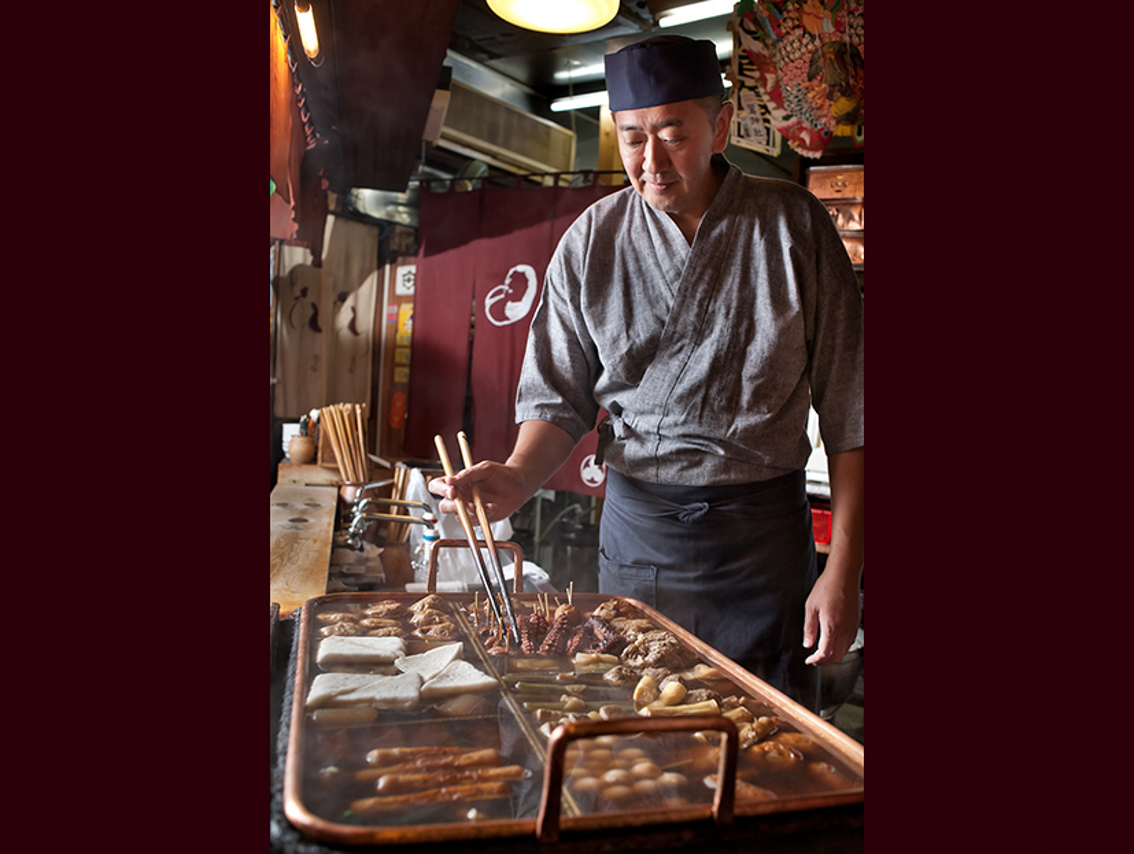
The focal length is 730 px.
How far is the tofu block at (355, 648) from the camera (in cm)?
92.6
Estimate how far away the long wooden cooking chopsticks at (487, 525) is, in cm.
109.1
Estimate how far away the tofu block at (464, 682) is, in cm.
85.1
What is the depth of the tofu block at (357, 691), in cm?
79.9
